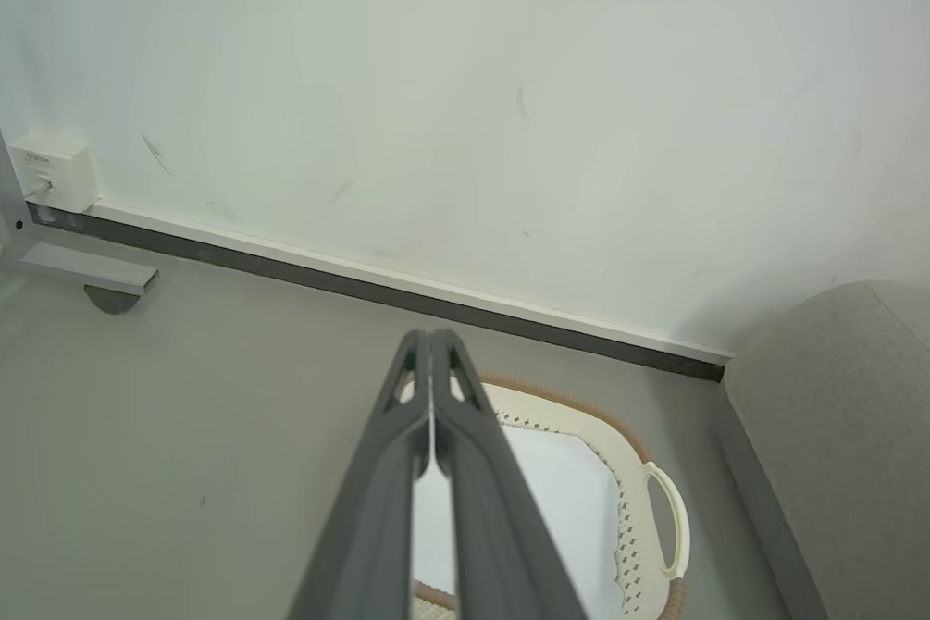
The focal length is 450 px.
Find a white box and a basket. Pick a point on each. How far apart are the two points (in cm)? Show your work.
White box: at (51, 158), depth ≈ 60.6 cm
Basket: at (532, 408), depth ≈ 53.2 cm
Offset across the image ≈ 72.0 cm
Depth offset = 60.6 - 53.2 = 7.4 cm
Total distance = sqrt(offset across the image^2 + depth offset^2) = sqrt(72.0^2 + 7.4^2) = 72.4 cm
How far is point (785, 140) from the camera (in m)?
0.55
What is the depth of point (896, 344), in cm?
46.3
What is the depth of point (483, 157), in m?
0.61
